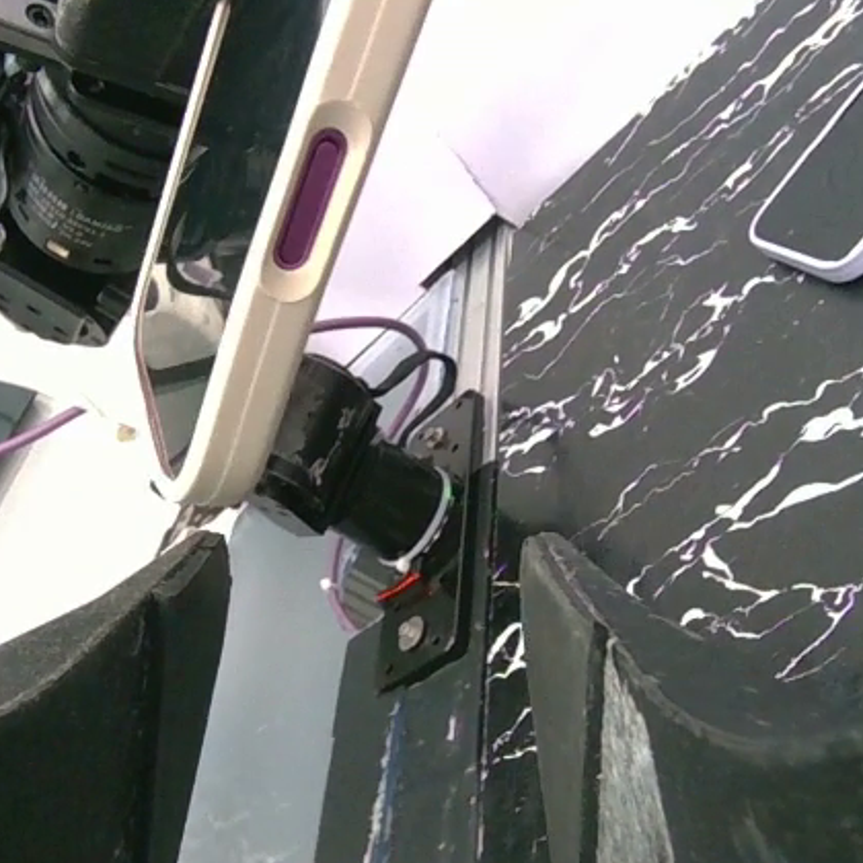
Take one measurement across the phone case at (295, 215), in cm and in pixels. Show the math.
Physical span ≈ 1.1 cm
Endpoints: (265, 204), (343, 232)
Apparent span = sqrt((343 - 265)^2 + (232 - 204)^2) = 83 px
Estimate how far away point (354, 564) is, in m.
0.597
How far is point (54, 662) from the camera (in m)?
0.087
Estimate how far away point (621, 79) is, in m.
0.621
